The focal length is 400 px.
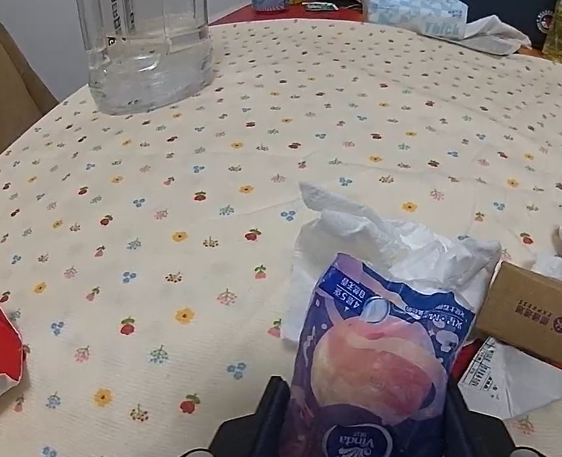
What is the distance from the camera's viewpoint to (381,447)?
0.296 feet

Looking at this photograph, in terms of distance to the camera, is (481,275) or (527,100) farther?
(527,100)

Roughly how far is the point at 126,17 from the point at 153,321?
251mm

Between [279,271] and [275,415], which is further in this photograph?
[279,271]

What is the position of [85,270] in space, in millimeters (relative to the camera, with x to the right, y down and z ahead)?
(-100, 17, 186)

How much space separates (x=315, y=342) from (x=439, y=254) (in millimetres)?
53

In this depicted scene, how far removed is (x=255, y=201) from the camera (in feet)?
0.701

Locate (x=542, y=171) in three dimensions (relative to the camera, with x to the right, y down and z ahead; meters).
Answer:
(0.175, -0.045, 0.230)

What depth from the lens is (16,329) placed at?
16.0 centimetres

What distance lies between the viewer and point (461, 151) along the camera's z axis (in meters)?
0.248

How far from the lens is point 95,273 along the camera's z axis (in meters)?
0.183

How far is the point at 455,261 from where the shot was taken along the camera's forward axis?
0.409 ft

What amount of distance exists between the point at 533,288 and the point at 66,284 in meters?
0.204

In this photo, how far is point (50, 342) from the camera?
15.4 centimetres

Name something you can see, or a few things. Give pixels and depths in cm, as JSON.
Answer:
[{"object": "table", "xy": [165, 219], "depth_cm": 20.9}, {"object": "purple tissue pack", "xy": [373, 381], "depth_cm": 9.5}]

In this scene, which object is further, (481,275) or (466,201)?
(466,201)

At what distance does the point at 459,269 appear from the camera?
0.124 metres

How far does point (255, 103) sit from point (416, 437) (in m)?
0.277
